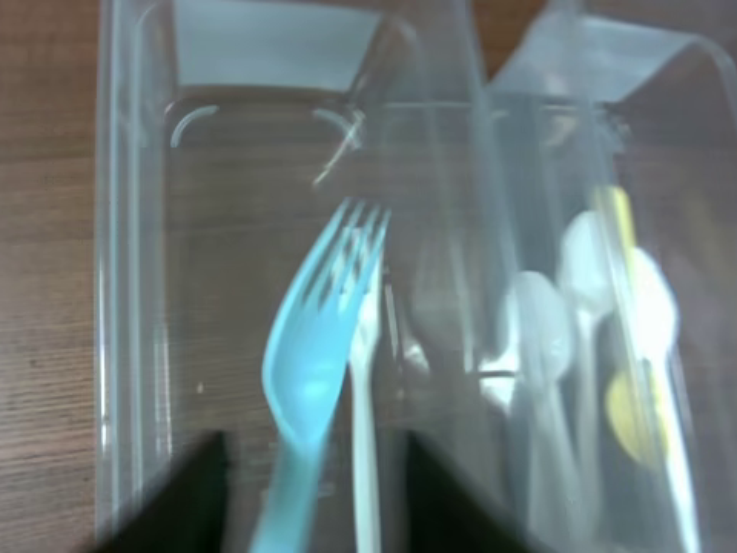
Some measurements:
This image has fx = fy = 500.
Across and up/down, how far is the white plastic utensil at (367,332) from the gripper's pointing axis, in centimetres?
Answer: right by 2.5, down by 6.4
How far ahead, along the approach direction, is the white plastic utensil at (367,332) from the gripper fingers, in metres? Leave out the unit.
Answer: 0.145
